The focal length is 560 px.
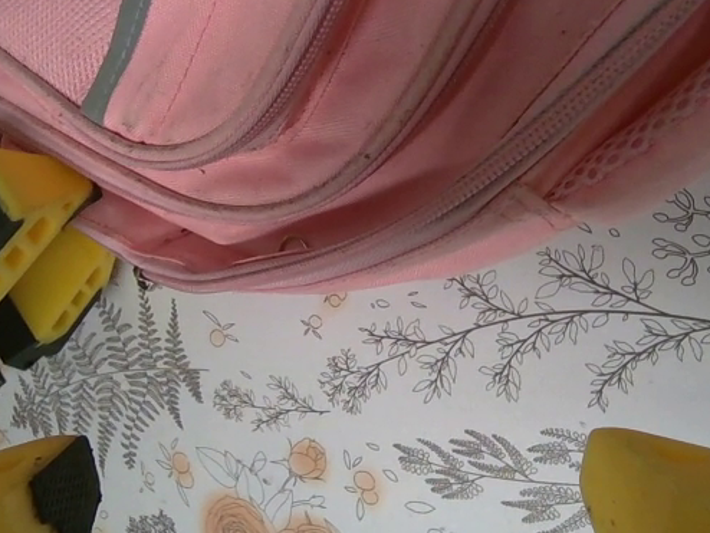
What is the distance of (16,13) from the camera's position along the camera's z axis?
0.17 meters

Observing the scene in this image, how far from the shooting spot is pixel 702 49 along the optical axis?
0.420ft

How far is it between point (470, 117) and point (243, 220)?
0.236 feet

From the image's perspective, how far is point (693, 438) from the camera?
6.65 inches

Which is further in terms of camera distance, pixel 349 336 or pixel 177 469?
pixel 177 469

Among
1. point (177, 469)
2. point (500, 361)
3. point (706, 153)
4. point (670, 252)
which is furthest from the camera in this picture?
point (177, 469)

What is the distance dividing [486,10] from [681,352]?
0.377 feet

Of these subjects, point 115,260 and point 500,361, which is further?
point 115,260

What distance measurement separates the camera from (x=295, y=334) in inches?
9.05

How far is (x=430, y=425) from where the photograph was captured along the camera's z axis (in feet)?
0.68

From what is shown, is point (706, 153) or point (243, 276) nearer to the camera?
point (706, 153)

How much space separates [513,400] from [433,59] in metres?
0.12

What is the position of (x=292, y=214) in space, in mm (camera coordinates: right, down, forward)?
(-18, -15, 162)

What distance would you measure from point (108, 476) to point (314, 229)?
20.8cm

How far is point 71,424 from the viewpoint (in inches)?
11.87

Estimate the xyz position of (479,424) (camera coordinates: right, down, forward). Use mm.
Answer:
(43, 55, 198)

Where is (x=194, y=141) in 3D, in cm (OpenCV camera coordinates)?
(-4.4, -3.5, 15.2)

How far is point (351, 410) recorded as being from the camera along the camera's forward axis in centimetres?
22.1

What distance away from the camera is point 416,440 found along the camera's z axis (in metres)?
0.21

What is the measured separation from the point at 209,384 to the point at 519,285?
145 millimetres

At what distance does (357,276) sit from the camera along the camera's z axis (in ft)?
0.55

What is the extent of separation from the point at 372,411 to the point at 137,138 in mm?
129

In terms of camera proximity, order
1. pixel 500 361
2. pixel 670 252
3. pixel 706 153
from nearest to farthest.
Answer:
pixel 706 153, pixel 670 252, pixel 500 361
